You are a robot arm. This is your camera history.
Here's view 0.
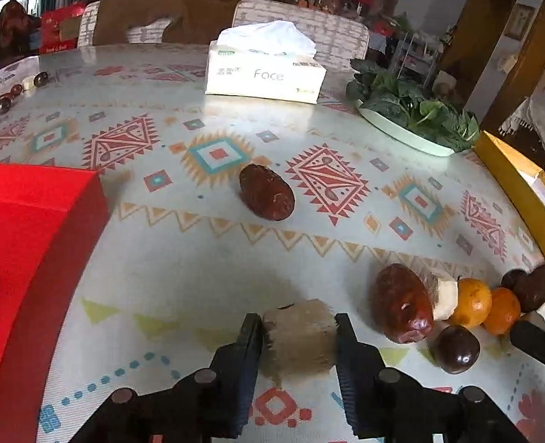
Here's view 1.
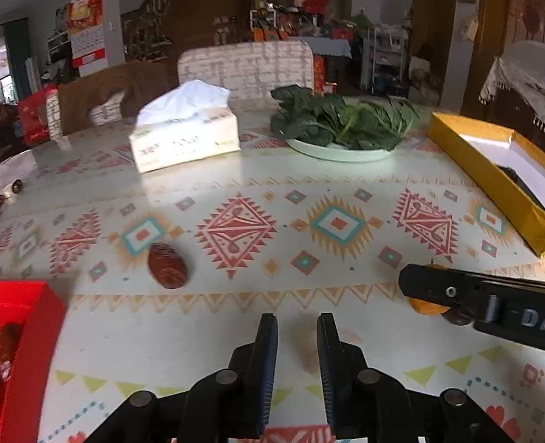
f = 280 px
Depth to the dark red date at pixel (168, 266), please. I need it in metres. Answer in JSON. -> {"answer_m": 0.190}
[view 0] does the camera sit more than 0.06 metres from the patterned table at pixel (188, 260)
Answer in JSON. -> {"answer": true}
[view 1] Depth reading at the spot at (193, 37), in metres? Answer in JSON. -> {"answer_m": 2.984}
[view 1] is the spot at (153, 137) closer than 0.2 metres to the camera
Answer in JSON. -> {"answer": false}
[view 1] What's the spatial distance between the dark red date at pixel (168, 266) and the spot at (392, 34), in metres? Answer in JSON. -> {"answer_m": 4.050}
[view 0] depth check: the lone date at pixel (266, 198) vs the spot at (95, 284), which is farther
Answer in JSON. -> {"answer": "lone date at pixel (266, 198)"}
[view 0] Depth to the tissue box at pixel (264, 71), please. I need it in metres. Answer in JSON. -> {"answer_m": 0.290}
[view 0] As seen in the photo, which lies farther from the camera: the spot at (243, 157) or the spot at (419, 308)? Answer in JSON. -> {"answer": "spot at (243, 157)"}
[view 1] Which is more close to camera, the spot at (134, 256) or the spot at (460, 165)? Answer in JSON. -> {"answer": "spot at (134, 256)"}
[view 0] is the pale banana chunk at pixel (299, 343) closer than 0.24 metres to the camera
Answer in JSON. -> {"answer": true}
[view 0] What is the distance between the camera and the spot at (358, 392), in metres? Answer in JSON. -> {"answer_m": 0.069}
